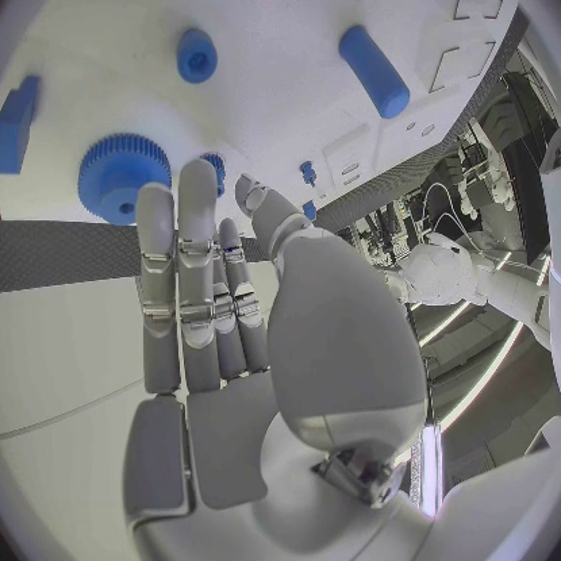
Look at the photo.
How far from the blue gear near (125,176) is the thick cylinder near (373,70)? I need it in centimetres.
13.4 cm.
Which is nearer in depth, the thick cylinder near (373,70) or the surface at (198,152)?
The thick cylinder near (373,70).
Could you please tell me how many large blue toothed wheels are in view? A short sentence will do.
There is one large blue toothed wheel.
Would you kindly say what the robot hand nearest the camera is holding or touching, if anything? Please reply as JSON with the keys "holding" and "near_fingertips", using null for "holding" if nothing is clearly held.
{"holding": null, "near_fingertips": "small blue toothed part"}
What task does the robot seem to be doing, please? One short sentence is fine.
The robot seems to be reaching for or handling parts on a white board, perhaps for an assembly task.
